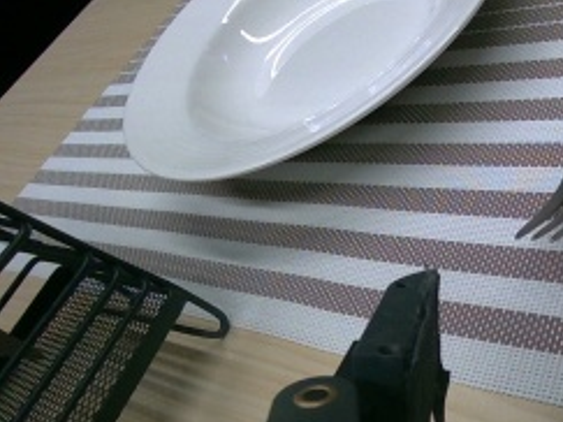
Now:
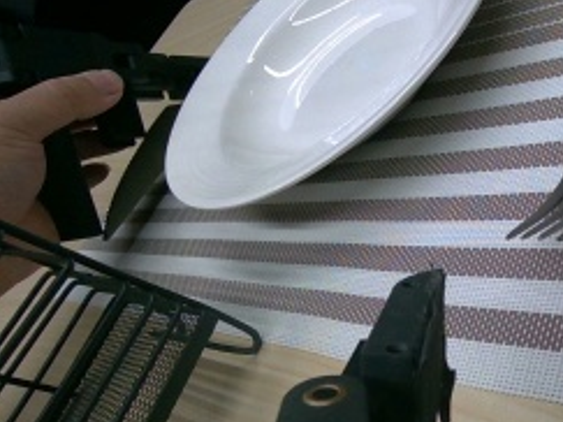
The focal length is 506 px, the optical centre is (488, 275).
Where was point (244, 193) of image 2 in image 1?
[216, 167]
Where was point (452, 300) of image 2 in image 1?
[446, 295]
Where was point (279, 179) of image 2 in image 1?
[262, 155]
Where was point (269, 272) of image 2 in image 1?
[239, 252]
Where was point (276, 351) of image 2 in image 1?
[246, 336]
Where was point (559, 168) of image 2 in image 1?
[558, 169]
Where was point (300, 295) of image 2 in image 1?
[274, 279]
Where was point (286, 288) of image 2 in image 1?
[258, 270]
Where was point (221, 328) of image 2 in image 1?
[187, 309]
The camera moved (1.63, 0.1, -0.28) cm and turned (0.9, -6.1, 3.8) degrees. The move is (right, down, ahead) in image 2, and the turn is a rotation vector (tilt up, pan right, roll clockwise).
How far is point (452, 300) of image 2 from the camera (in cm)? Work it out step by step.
In image 1: (446, 295)
Lens distortion: small
Corrected for the turn = (446, 295) rotated by (-0.9, 6.1, -3.8) degrees = (502, 304)
Disparity in x = 502 − 452 = 50 px
Pixels from centre = 502 − 488 = 14 px
Depth = (focal length × move right − pixels from centre × move ahead) ÷ disparity = (506 × 1.63 − 14 × (-0.28)) ÷ 50 = (824.78 − (-3.92)) ÷ 50 = 828.7 ÷ 50 = 16.6 cm
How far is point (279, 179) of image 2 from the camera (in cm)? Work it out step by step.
In image 1: (262, 155)
Lens distortion: small
Corrected for the turn = (262, 155) rotated by (-0.9, 6.1, -3.8) degrees = (318, 181)
Disparity in x = 318 − 279 = 39 px
Pixels from centre = 318 − 488 = -170 px
Depth = (focal length × move right − pixels from centre × move ahead) ÷ disparity = (506 × 1.63 − (-170) × (-0.28)) ÷ 39 = (824.78 − 47.6) ÷ 39 = 777.18 ÷ 39 = 19.9 cm
